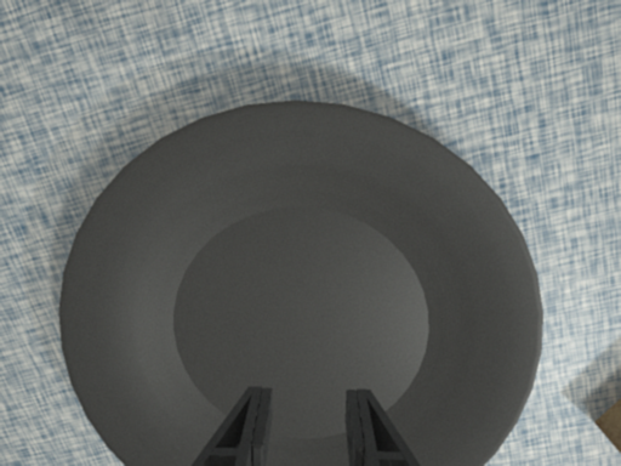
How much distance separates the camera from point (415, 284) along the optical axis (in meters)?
0.238

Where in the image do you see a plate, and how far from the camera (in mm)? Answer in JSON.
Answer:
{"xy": [300, 290], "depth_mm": 241}

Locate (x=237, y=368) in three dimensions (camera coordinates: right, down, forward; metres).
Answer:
(-0.041, 0.075, 0.254)

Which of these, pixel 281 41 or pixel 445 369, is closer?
pixel 281 41

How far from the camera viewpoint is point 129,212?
217mm

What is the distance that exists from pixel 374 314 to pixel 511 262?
0.073 m

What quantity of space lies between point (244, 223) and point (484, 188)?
0.377 ft

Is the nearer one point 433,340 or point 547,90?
point 547,90

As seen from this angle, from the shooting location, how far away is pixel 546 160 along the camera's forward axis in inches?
8.80

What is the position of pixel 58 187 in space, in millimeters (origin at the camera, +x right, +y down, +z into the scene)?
(-128, -23, 233)

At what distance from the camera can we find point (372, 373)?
253 mm

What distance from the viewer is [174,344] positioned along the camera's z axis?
0.251 m

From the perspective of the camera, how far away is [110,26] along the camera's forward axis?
0.212 metres

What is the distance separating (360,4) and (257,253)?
127 mm

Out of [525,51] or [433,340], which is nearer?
[525,51]

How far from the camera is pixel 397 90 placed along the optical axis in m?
0.217

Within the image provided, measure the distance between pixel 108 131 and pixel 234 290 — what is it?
10.1 centimetres

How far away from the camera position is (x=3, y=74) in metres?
0.219
